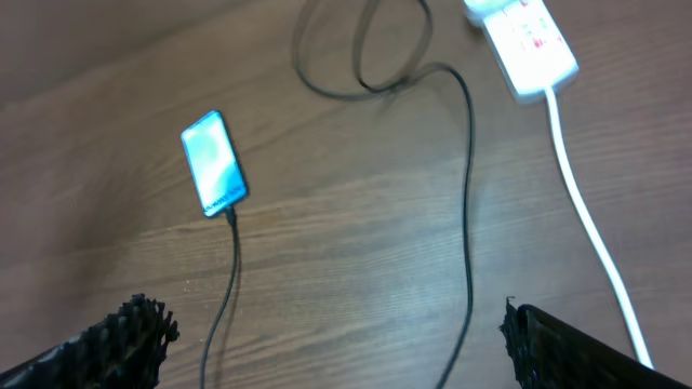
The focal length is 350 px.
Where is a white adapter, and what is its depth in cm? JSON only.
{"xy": [532, 50], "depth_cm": 37.5}
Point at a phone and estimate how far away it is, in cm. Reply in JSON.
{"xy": [214, 166], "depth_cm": 50.8}
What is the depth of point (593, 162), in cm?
34.6
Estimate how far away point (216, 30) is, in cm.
60.1
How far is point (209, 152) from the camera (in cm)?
51.8
